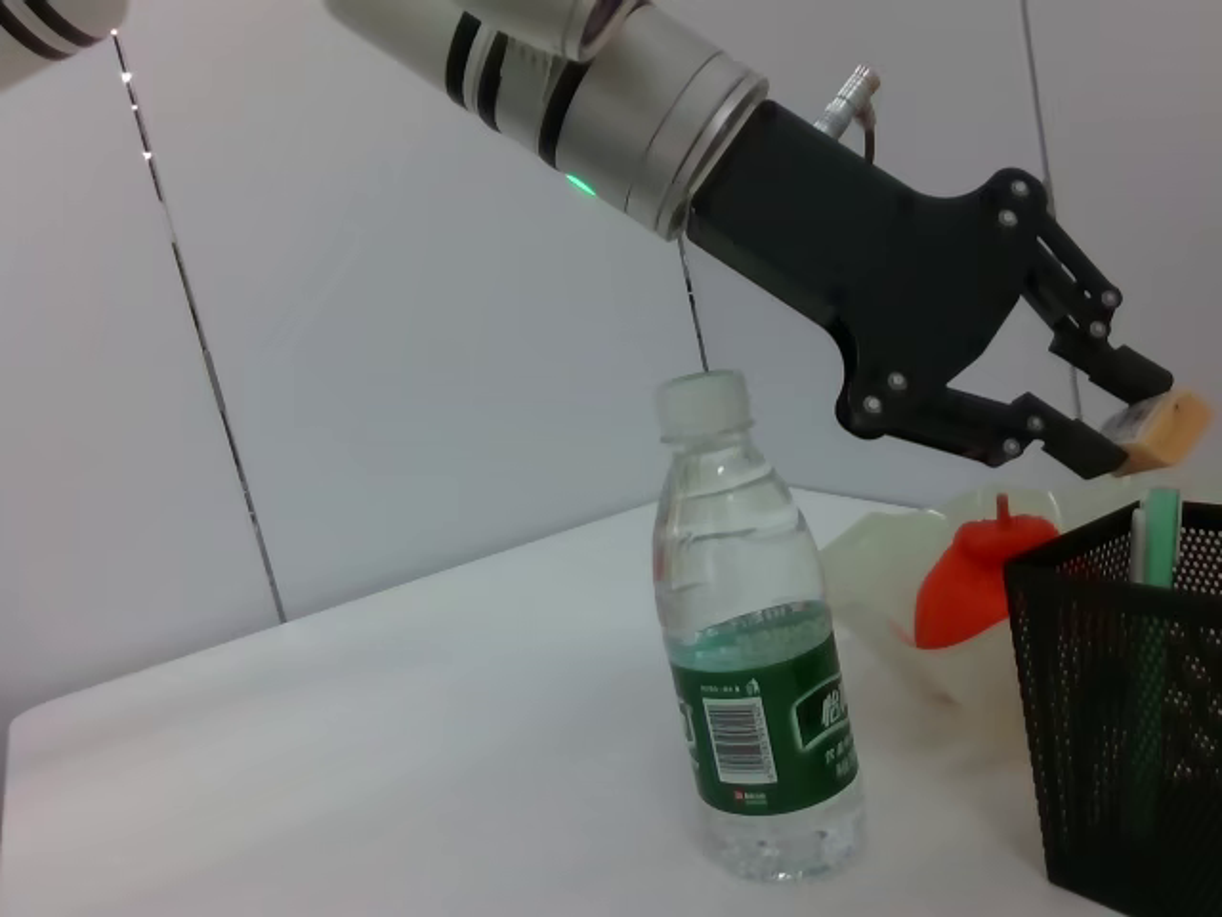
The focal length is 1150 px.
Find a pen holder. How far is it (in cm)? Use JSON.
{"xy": [1117, 658], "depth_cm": 32.9}
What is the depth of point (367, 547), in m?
0.92
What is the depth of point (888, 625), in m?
0.55
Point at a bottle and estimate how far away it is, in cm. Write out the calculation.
Position in the image: (745, 616)
Endpoints: (695, 375), (799, 878)
Apparent span = √((799 − 695)² + (878 − 375)²) = 514 px
Physical span ≈ 17.7 cm
Distance from the camera = focal length × physical span ÷ apparent span = 1150 × 17.7 ÷ 514 = 39.6 cm
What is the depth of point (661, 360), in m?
1.01
